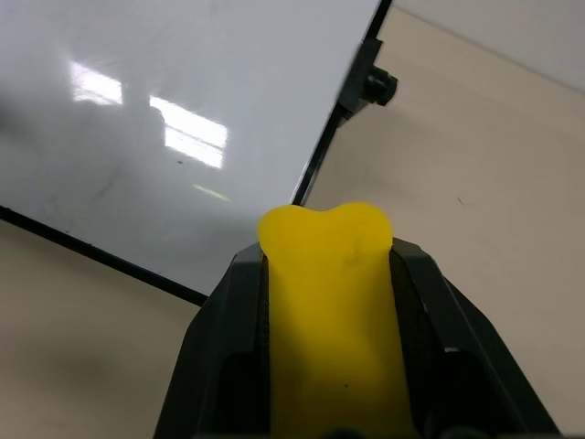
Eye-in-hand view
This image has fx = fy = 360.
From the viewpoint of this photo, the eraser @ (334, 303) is 81 mm away.
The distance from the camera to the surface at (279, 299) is 82 mm.
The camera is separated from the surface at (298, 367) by 75 mm.
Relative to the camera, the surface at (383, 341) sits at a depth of 77 mm.
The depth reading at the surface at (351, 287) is 83 mm.
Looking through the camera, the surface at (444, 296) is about 70 mm away.
